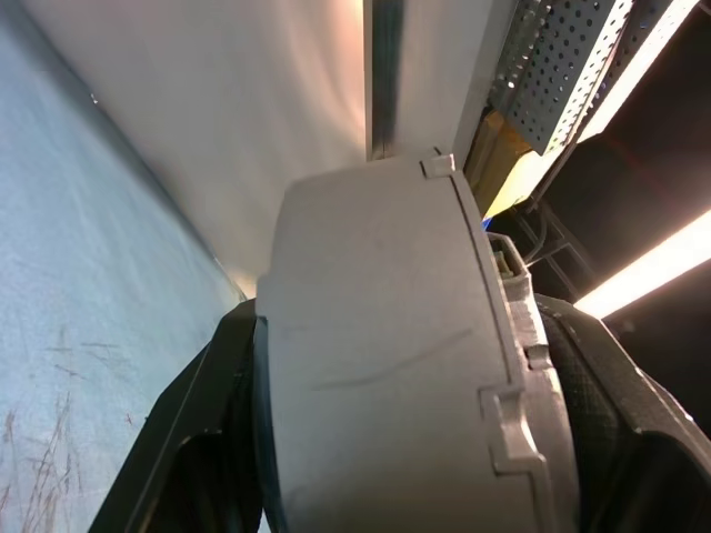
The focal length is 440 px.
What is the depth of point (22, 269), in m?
0.22
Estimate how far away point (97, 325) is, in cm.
26.8
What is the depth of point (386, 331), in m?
0.07
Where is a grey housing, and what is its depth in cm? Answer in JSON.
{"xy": [418, 421], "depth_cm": 6.1}
